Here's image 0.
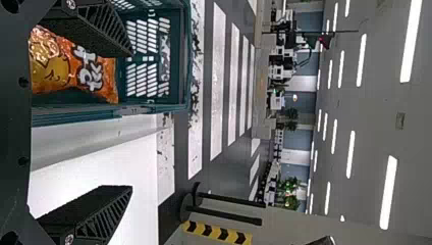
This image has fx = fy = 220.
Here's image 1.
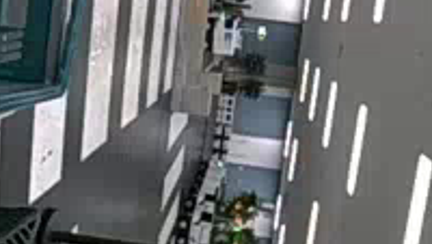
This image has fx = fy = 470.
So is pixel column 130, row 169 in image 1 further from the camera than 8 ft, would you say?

Yes.

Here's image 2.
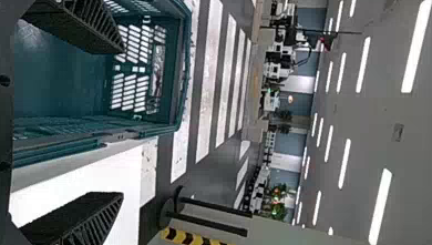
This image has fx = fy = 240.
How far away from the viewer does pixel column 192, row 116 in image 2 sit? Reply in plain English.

The camera is 9.7 ft from pixel column 192, row 116 in image 2.

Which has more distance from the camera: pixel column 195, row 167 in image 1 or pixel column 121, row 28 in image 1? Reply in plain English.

The farther one is pixel column 195, row 167 in image 1.

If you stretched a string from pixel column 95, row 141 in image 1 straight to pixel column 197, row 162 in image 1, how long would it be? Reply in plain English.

Approximately 29.7 ft.

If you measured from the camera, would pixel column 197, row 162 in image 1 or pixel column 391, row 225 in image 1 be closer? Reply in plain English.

Looks like pixel column 391, row 225 in image 1.

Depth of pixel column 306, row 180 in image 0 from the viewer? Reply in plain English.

It's about 47.5 ft away.

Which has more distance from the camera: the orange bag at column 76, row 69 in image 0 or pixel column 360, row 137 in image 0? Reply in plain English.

Pixel column 360, row 137 in image 0.

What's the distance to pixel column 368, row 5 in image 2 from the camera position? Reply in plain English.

Its depth is about 19.6 ft.

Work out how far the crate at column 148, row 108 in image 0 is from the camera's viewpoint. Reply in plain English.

I'd say 1.1 ft.

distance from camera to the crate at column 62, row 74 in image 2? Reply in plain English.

The depth is 1.2 ft.

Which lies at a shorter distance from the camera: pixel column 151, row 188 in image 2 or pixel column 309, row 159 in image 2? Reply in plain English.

Pixel column 151, row 188 in image 2, by the look of it.

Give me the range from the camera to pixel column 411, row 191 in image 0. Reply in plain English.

I'd say 9.6 ft.

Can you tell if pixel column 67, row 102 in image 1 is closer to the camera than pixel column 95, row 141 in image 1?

Yes.

